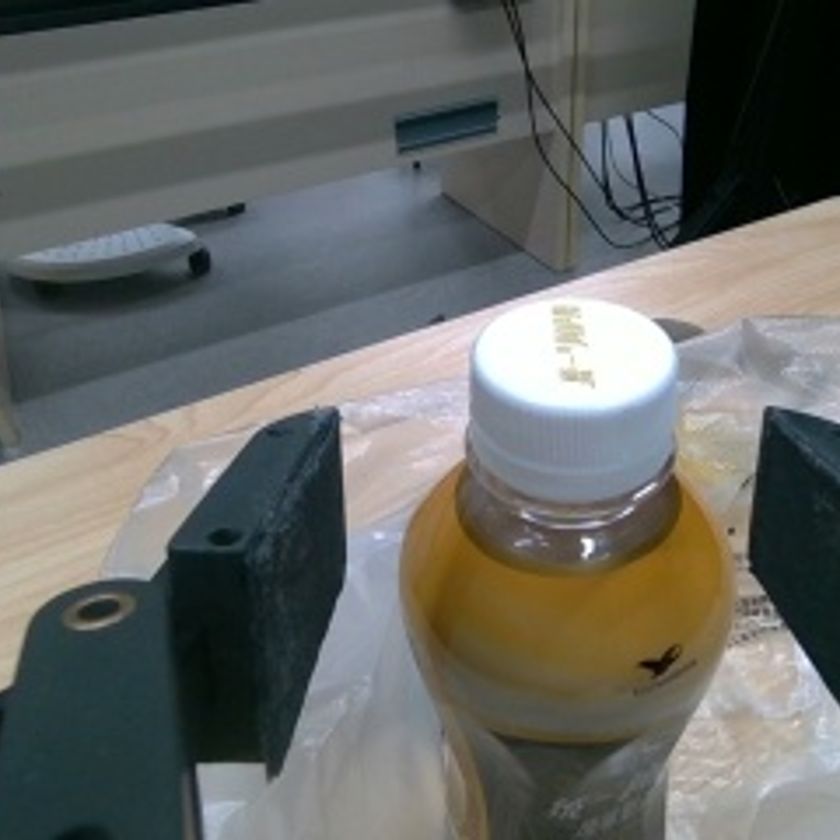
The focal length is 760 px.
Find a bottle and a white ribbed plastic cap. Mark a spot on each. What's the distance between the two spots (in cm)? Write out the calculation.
Bottle: at (565, 547), depth: about 11.3 cm
White ribbed plastic cap: at (575, 358), depth: about 10.7 cm
Offset across the image: about 2.8 cm
Depth offset = 11.3 - 10.7 = 0.6 cm
Distance = sqrt(offset across the image^2 + depth offset^2) = sqrt(2.8^2 + 0.6^2) = 2.9 cm
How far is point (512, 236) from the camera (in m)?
1.85
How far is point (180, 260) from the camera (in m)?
1.83
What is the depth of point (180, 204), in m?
1.26
